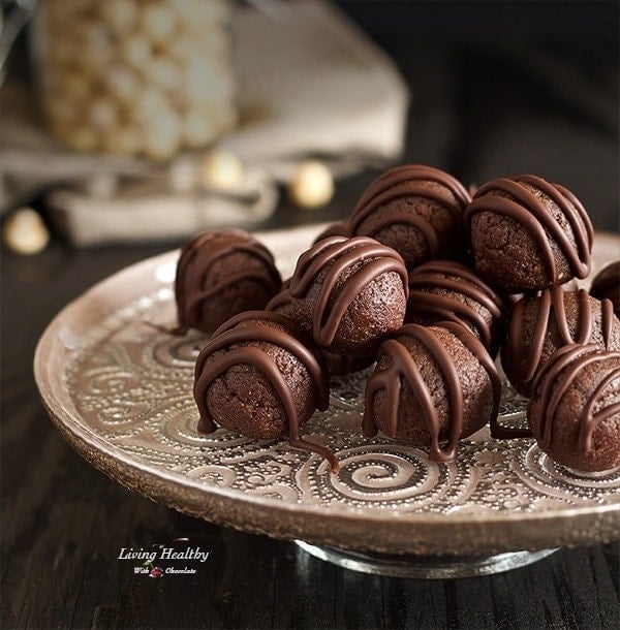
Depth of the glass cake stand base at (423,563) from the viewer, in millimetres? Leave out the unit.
391
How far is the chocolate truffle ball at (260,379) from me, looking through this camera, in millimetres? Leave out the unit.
386
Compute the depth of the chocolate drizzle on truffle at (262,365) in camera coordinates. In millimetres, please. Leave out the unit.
384
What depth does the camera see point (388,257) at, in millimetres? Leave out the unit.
394
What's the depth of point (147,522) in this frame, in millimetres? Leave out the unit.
420
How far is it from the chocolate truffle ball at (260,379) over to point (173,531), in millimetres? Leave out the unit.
55
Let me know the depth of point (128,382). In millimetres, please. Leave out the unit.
430
